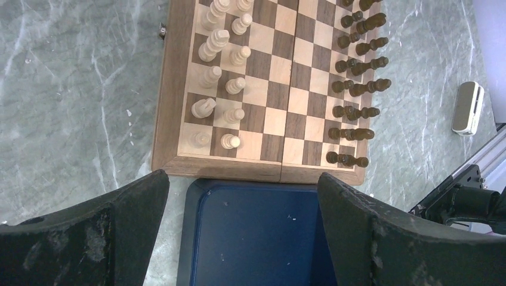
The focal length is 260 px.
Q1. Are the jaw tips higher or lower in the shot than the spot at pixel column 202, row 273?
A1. Higher

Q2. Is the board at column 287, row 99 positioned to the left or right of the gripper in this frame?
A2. Right

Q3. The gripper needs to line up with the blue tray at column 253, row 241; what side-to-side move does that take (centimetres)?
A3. Right 0.8 centimeters

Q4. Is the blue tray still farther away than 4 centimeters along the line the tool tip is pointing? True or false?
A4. False

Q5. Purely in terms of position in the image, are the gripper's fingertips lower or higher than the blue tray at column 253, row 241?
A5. Higher

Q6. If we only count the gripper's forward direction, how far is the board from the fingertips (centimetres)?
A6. About 15.7 centimeters

